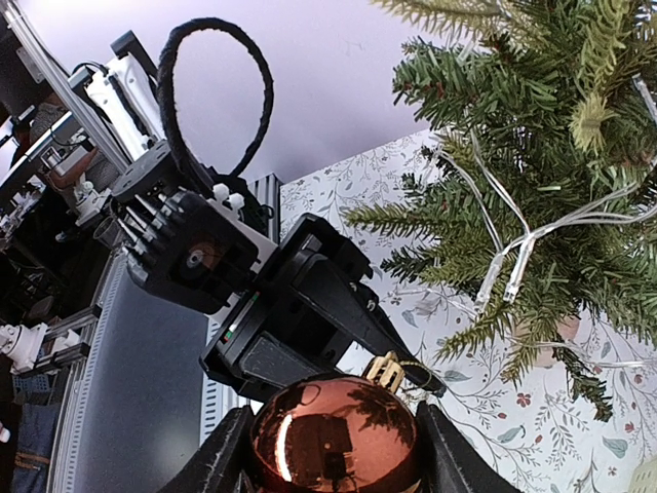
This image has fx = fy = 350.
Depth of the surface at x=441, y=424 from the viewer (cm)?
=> 7.7 cm
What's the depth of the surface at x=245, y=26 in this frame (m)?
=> 0.570 m
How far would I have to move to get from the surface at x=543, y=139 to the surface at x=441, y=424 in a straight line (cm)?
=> 14.8 cm
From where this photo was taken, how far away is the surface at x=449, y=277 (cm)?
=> 18.5 cm
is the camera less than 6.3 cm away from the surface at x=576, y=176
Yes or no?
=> no
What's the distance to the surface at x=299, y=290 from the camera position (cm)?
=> 15.8 cm
